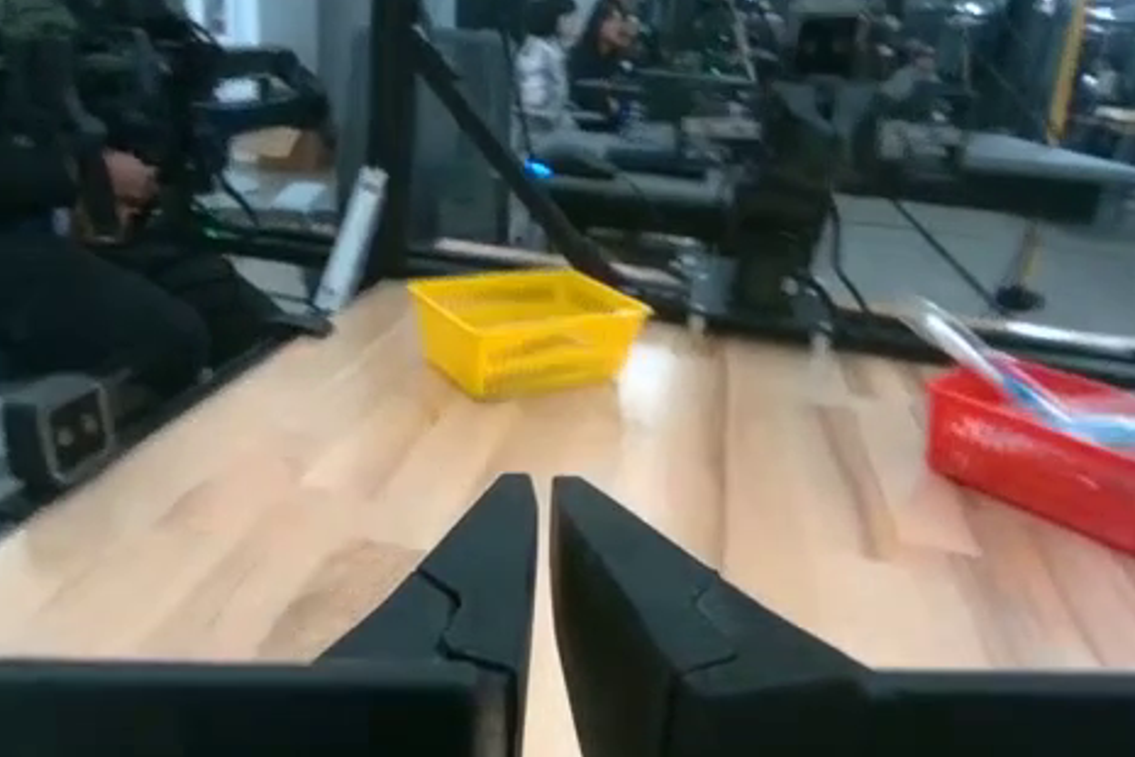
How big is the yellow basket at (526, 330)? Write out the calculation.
Real span ≈ 16.2 cm
Opposite edges: (423, 343), (645, 322)
Apparent span = √((645 - 423)² + (343 - 322)²) = 223 px
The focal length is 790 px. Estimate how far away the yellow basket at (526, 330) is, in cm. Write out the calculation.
Depth = focal length · real span / apparent span = 790 · 16.2 / 223 = 57.4 cm
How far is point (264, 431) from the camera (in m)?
0.488
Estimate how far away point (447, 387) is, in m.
0.568
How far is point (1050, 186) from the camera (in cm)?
92.4
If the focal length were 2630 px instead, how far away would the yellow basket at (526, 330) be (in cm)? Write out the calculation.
Depth = focal length · real span / apparent span = 2630 · 16.2 / 223 = 191.1 cm
